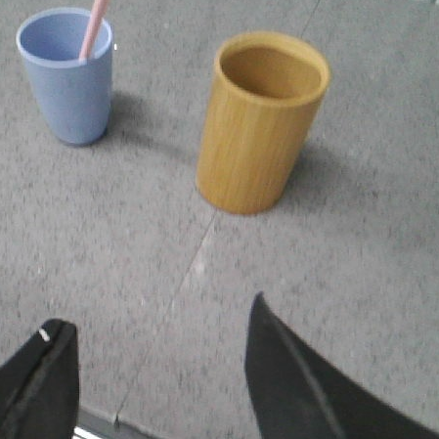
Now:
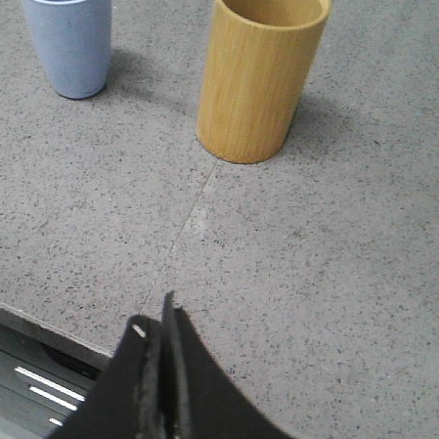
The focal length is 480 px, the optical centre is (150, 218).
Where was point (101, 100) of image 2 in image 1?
[101, 146]
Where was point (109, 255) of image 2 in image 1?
[108, 313]
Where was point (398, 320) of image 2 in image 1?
[393, 381]
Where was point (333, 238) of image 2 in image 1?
[331, 295]
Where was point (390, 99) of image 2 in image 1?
[388, 146]
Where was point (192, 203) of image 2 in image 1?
[190, 257]
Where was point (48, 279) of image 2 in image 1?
hidden
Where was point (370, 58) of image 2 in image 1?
[368, 102]
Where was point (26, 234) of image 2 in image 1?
[26, 289]
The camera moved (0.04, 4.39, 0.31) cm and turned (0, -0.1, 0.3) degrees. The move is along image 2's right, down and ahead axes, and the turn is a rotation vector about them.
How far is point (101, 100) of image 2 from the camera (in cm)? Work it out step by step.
Same point in image 1: (101, 146)
Lens distortion: small
With the camera's turn undone = (101, 146) rotated by (0, 0.1, -0.3) degrees = (101, 146)
Parallax in y = 146 - 100 = 46 px
Pixels from centre = 146 - 218 = -72 px
Depth = (focal length * move down - pixels from centre * move ahead) / parallax = (480 * 4.39 - (-72) * 0.31) / 46 = (2107.2 - (-22.32)) / 46 = 2129.52 / 46 = 46.3 cm
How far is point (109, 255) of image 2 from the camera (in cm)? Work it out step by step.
Same point in image 1: (108, 313)
Lens distortion: small
With the camera's turn undone = (108, 313) rotated by (0, 0.1, -0.3) degrees = (109, 313)
Parallax in y = 313 - 255 = 58 px
Pixels from centre = 313 - 218 = 95 px
Depth = (focal length * move down - pixels from centre * move ahead) / parallax = (480 * 4.39 - 95 * 0.31) / 58 = (2107.2 - 29.45) / 58 = 2077.75 / 58 = 35.8 cm
